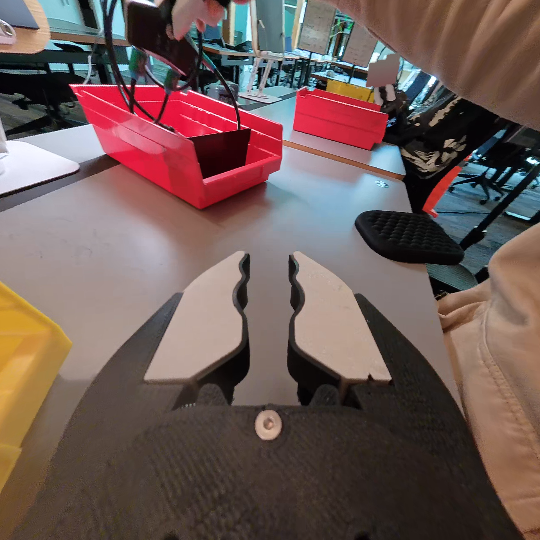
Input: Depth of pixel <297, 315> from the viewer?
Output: Around 8.4 cm.
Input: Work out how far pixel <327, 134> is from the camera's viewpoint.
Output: Around 74.3 cm.
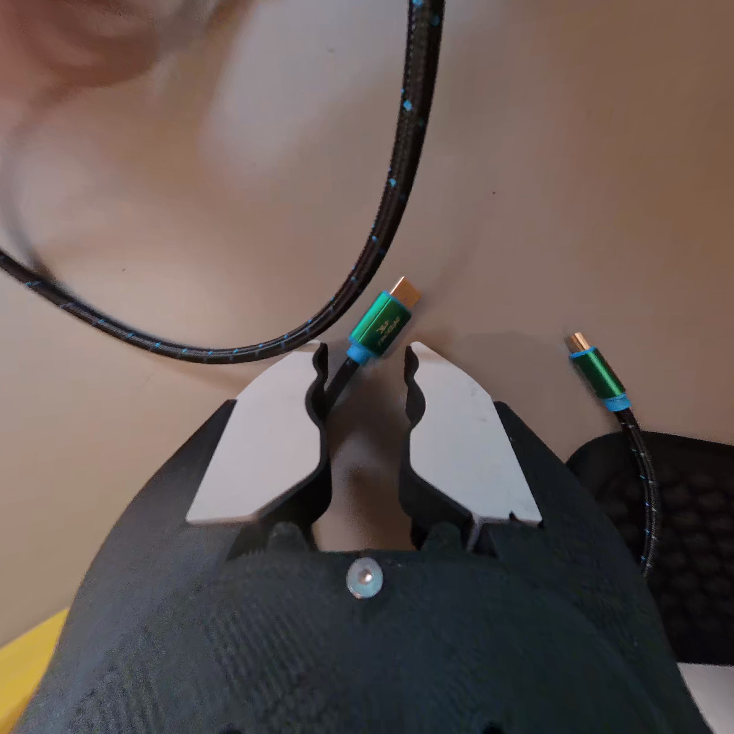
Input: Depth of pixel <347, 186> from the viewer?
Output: Around 14.9 cm.
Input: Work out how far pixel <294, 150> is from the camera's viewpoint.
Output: Around 14.4 cm.
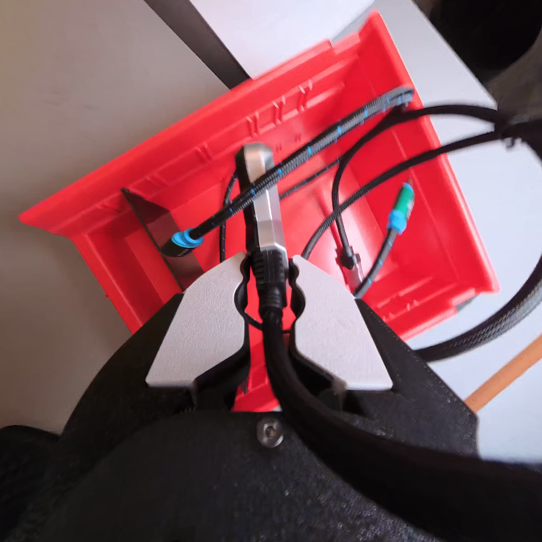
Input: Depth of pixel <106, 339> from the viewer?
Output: Around 27.7 cm.
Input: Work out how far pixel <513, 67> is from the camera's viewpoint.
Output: Around 89.9 cm.
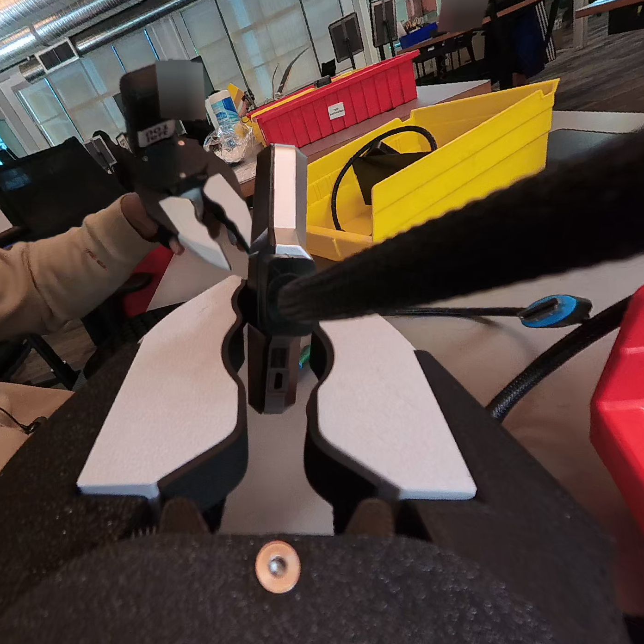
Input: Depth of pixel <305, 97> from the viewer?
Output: Around 89.4 cm.
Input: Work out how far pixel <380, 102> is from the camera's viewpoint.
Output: Around 93.7 cm.
